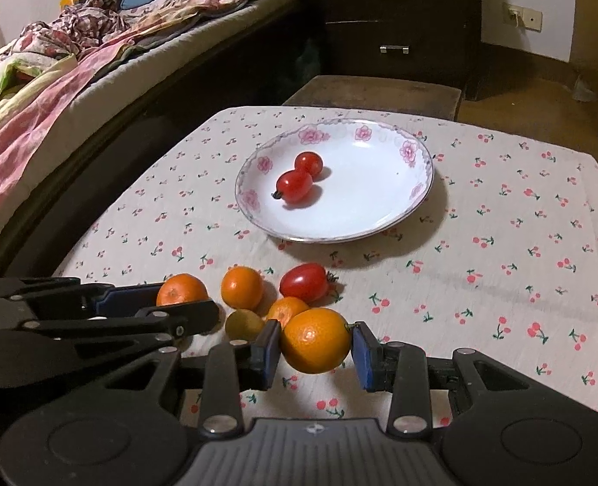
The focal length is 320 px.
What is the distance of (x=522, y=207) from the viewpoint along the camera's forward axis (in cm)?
25.6

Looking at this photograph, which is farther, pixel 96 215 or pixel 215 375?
pixel 96 215

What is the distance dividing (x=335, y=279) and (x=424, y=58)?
95.3cm

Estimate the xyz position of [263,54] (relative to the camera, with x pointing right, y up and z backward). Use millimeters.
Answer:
(-100, 501, -753)

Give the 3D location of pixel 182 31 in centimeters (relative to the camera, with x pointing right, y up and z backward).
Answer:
(-23.6, 42.1, -51.3)

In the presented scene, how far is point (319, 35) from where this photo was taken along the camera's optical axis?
3.083 feet

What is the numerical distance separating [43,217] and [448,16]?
3.588 ft

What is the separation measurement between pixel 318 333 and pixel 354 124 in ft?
0.927

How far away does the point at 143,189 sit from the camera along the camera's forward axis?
15.93 inches

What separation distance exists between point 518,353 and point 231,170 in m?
0.358

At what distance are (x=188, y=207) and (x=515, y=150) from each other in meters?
0.384

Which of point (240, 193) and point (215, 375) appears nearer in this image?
point (215, 375)

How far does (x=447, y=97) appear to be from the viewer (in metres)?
0.440

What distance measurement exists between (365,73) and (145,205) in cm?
91.8

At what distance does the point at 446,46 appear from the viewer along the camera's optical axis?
2.642 feet

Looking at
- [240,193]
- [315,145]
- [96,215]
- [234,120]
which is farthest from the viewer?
[234,120]

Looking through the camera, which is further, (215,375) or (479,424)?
(215,375)

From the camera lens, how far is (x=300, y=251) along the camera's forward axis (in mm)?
282

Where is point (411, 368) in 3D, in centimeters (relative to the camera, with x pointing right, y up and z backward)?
(3.0, -3.4, -8.0)

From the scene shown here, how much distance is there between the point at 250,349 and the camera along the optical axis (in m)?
0.107

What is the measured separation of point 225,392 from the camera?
6.9cm

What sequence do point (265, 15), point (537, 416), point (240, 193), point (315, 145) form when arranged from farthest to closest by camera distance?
point (265, 15) → point (315, 145) → point (240, 193) → point (537, 416)

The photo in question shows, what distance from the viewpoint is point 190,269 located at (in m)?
0.296
